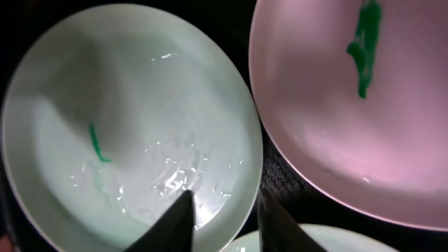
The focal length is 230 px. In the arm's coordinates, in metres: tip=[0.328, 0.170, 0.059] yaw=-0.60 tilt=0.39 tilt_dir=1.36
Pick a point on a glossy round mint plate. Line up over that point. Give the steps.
Glossy round mint plate: at (127, 113)
Spot straight below the gripper: (235, 170)
Offset right in the image ≈ -0.079 m
Offset up in the image ≈ 0.038 m
Image right, in the arm's axes = (cos(yaw), sin(yaw)) = (cos(-0.60), sin(-0.60)) = (0.825, -0.565)
Image up, in the arm's axes = (-sin(yaw), cos(yaw)) = (0.565, 0.825)
Move = offset right * image right + offset up * image up = -0.079 * (0.825, -0.565) + 0.038 * (0.565, 0.825) = (-0.044, 0.076) m
Goal = tip + move = (0.328, 0.170) + (-0.044, 0.076) = (0.284, 0.246) m
Length of the move = sqrt((-0.044)^2 + 0.076^2) = 0.088 m
Lined up to begin with (within 0.02 m)? 0.088 >= 0.02, so no
